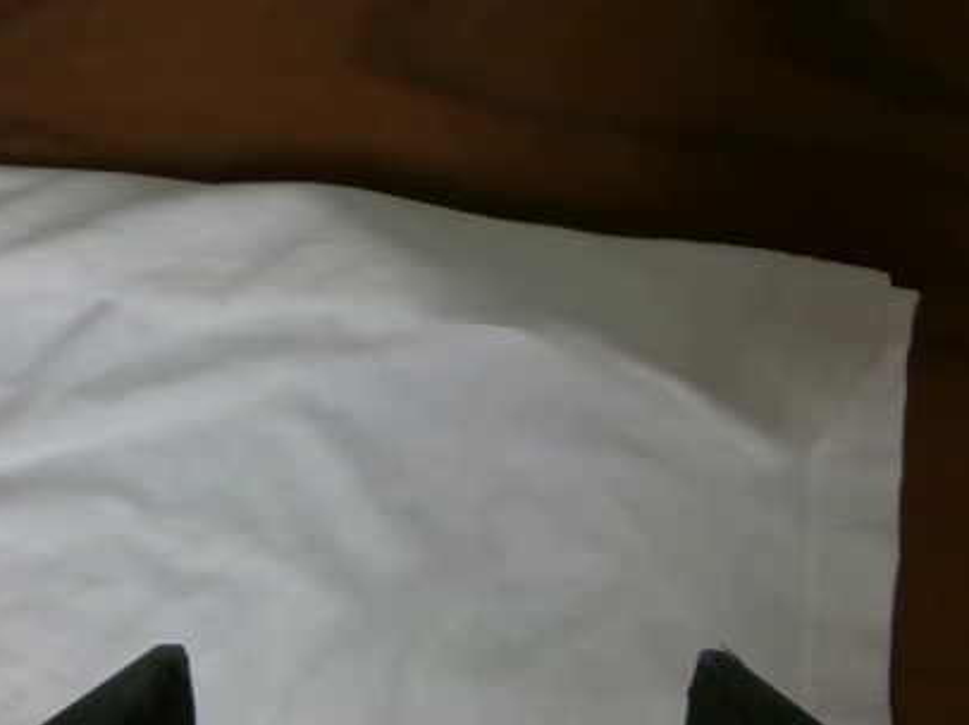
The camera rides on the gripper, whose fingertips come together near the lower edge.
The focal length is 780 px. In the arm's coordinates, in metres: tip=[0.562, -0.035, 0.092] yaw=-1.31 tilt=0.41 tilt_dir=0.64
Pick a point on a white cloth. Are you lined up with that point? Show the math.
White cloth: pixel (452, 461)
Going straight down, the gripper lands at: (506, 550)
Error right in the image ≈ -0.014 m
Error up in the image ≈ 0.021 m
Image right, in the arm's axes = (cos(yaw), sin(yaw)) = (cos(-1.31), sin(-1.31)) = (0.258, -0.966)
Image up, in the arm's axes = (-sin(yaw), cos(yaw)) = (0.966, 0.258)
Move = error right × image right + error up × image up = -0.014 × (0.258, -0.966) + 0.021 × (0.966, 0.258) = (0.017, 0.019) m
New position = tip + move = (0.562, -0.035) + (0.017, 0.019) = (0.579, -0.016) m
Length of the move = √(0.017² + 0.019²) = 0.025 m
Lined up (within 0.02 m)? 0.025 ≥ 0.02, so no
